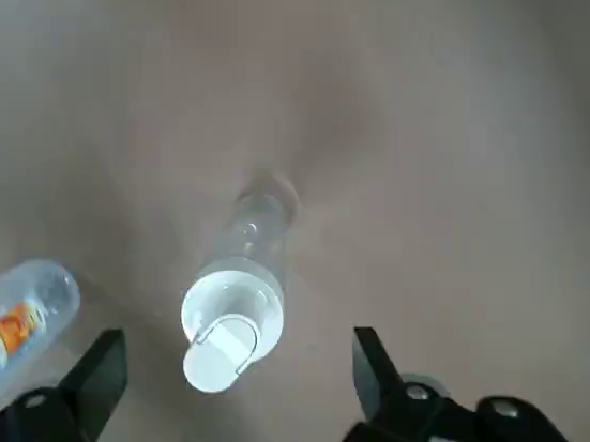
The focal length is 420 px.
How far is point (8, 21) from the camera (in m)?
0.43
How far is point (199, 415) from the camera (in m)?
0.51
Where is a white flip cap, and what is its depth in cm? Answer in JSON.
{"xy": [220, 353], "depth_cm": 20.9}
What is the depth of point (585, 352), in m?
0.47
